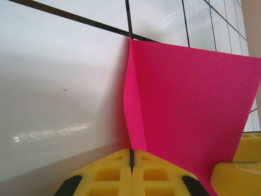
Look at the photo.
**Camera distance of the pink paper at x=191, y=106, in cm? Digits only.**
10.8

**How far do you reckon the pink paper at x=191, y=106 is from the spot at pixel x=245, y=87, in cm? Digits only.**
3.3

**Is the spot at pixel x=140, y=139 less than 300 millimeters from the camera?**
Yes

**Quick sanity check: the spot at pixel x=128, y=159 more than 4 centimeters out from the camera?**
Yes

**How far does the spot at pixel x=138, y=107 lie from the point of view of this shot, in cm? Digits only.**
11.6

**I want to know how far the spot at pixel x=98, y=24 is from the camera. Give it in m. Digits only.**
0.103

